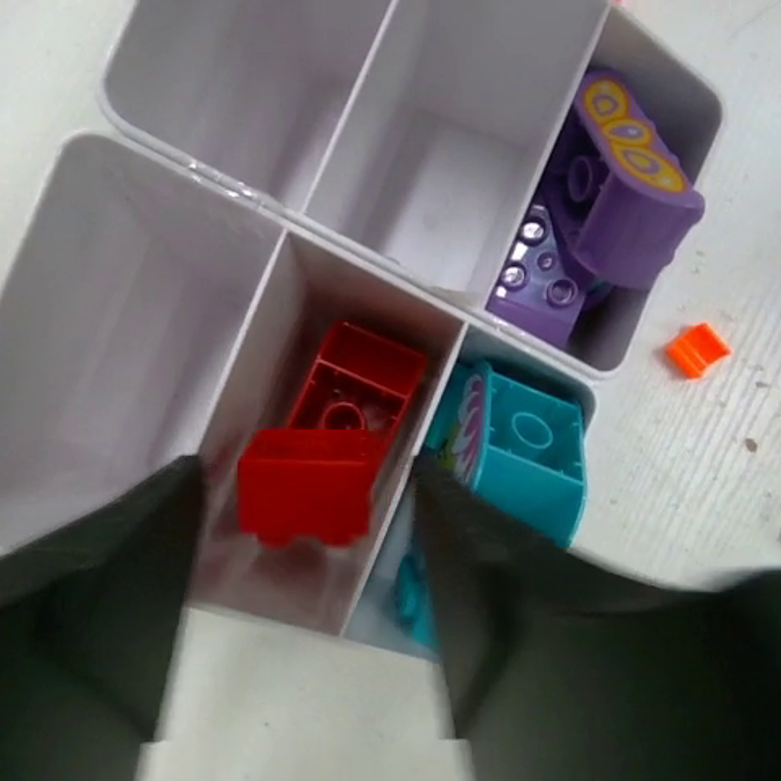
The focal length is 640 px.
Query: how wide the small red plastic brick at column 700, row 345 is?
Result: ~18 millimeters.
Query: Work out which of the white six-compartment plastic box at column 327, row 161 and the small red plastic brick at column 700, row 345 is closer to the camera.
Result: The white six-compartment plastic box.
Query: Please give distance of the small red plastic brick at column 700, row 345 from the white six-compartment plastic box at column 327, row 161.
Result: ~177 millimeters.
